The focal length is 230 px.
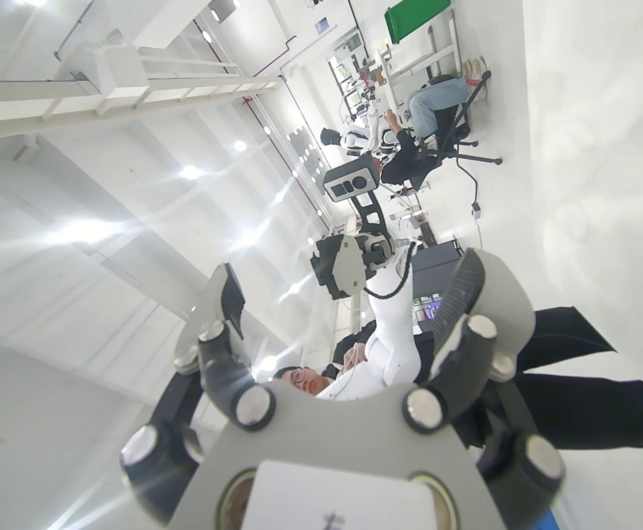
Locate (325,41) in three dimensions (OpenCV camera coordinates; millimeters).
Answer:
(-351, -4851, 5253)

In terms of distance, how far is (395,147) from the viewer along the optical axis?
7.984ft

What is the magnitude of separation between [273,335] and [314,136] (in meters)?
5.531

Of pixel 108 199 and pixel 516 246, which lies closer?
pixel 516 246

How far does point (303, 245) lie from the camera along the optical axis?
22.037ft

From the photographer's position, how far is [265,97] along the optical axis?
626.8cm

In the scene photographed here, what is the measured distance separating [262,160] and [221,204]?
193.1cm

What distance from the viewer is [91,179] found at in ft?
10.985

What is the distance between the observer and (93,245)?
329.9 cm

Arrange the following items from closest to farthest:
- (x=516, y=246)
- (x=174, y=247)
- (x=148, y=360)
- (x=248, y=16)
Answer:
(x=516, y=246)
(x=148, y=360)
(x=174, y=247)
(x=248, y=16)

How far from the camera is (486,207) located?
2624 millimetres

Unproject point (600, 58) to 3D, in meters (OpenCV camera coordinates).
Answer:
(0.195, -0.142, 0.165)

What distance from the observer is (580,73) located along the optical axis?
187mm

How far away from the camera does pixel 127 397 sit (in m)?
3.138

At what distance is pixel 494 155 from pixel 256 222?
16.392 ft

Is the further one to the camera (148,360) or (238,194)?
(238,194)

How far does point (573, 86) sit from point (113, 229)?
498.9cm

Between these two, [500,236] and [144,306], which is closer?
[500,236]

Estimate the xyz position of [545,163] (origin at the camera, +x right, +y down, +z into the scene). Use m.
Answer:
(0.248, -0.103, 0.272)

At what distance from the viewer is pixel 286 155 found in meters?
6.680

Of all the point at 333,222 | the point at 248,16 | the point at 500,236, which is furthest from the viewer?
the point at 333,222

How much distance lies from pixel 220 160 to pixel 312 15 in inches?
150.22

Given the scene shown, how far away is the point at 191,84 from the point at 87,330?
4619mm
